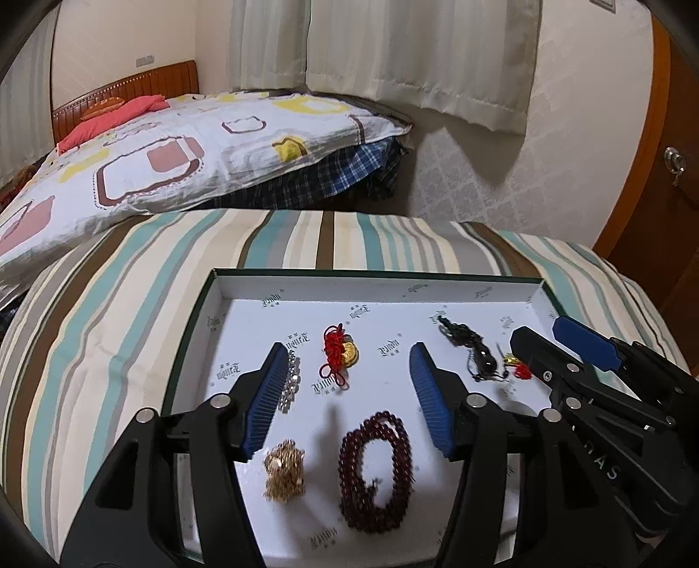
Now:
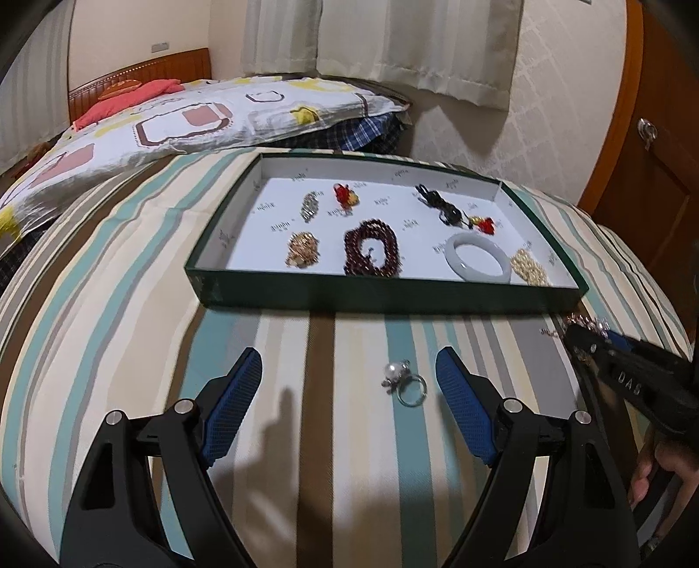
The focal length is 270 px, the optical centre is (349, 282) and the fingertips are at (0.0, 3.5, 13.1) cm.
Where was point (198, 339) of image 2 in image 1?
out of view
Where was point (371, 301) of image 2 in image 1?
[372, 562]
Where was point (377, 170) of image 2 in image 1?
[384, 286]
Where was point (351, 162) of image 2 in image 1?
[348, 280]
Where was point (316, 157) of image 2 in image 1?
[295, 274]
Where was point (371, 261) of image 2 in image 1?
[374, 496]
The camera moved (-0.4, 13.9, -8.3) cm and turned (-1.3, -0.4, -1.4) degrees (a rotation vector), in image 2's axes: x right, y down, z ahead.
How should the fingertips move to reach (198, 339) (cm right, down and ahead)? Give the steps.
In image 1: out of view, so can't triangulate
Depth by eye ≈ 15.2 cm
Right of the camera ≈ -9.8 cm
Down from the camera ≈ 3.7 cm
From the fingertips = (right, down, depth) - fingertips = (-9.8, 3.7, 15.2) - (0.0, 3.5, 13.1) = (-9.8, 0.2, 2.1) cm
Between the fingers? no
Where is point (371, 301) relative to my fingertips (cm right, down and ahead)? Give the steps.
In image 1: (372, 562)
Lens distortion: too large to triangulate
Depth by eye ≈ 17.2 cm
Right of the camera = (x - centre x) × depth / focal length = (371 - 349) × 17.2 / 270 = 1.4 cm
Down from the camera = (y - centre y) × depth / focal length = (301 - 282) × 17.2 / 270 = 1.2 cm
From the fingertips = (right, down, depth) - fingertips = (1.4, 1.2, 17.2) - (0.0, 3.5, 13.1) = (1.4, -2.3, 4.1) cm
Between the fingers? no
